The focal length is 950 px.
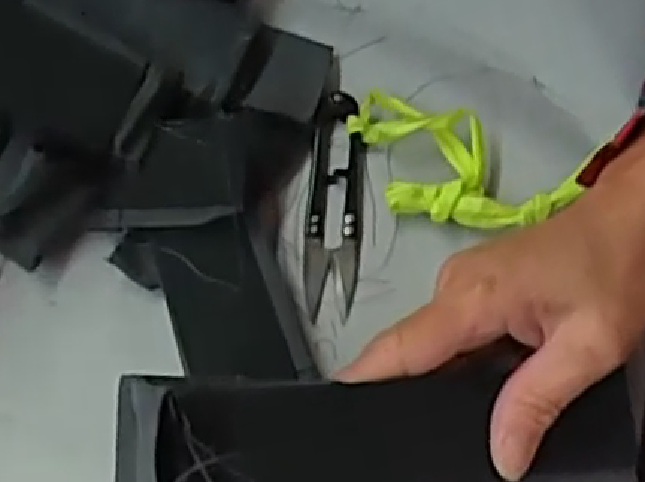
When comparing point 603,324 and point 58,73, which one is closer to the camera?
point 603,324

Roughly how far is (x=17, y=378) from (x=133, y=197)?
8.2 centimetres

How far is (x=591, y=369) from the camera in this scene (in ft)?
1.073

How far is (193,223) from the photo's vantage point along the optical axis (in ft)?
1.242

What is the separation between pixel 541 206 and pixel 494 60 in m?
0.084

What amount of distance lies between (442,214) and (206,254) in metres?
0.099

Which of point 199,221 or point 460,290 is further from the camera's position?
point 199,221

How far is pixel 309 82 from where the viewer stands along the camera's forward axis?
43.1 cm

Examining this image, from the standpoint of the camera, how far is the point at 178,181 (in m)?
0.380

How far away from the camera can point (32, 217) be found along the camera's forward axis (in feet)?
1.225

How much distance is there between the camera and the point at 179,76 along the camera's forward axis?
0.392 m

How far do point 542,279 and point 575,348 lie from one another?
1.01 inches

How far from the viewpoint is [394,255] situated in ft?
1.299

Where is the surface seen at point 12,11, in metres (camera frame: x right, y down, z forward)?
(-0.121, -0.090, 0.372)

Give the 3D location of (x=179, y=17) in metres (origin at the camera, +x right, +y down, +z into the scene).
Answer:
(-0.060, -0.094, 0.397)

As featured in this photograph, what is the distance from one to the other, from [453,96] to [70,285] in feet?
0.615

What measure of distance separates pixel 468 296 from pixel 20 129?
19.7 centimetres

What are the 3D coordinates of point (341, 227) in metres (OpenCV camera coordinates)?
(0.008, -0.006, 0.401)

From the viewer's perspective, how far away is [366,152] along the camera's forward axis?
1.369ft

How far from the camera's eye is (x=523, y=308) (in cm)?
32.5

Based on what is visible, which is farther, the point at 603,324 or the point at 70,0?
the point at 70,0
